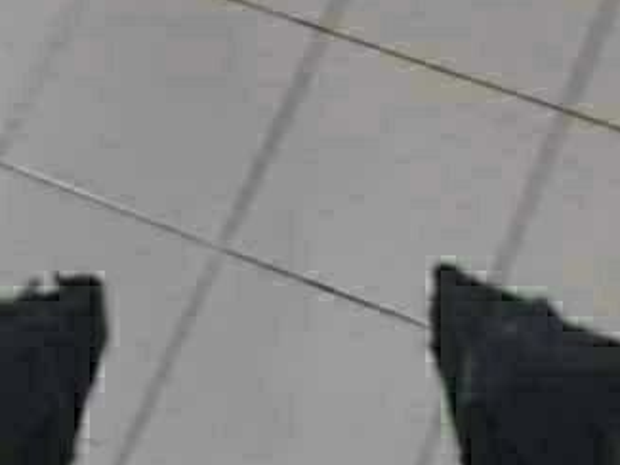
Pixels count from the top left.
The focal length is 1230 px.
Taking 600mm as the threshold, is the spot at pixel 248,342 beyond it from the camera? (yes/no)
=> Yes
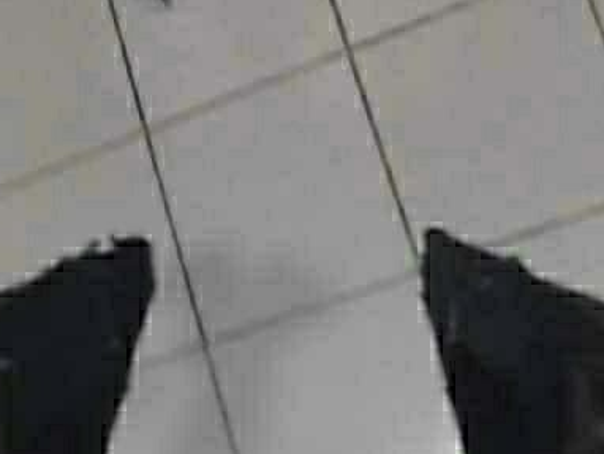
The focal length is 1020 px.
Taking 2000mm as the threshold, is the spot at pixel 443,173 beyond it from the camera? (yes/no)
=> No
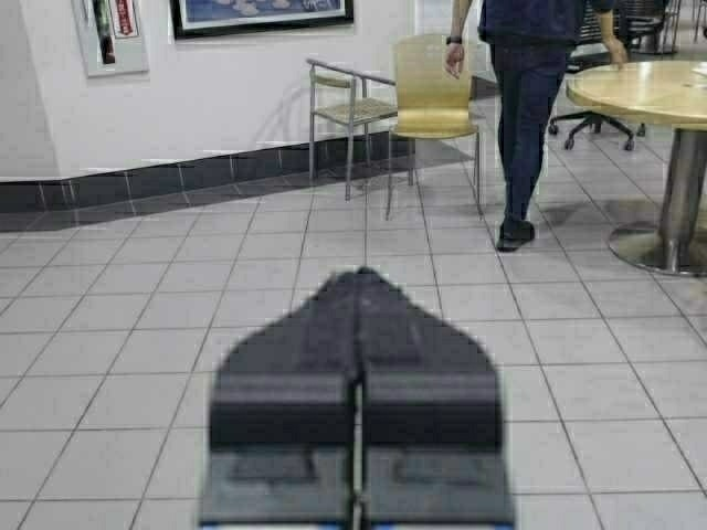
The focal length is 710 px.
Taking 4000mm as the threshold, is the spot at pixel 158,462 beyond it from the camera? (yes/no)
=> No
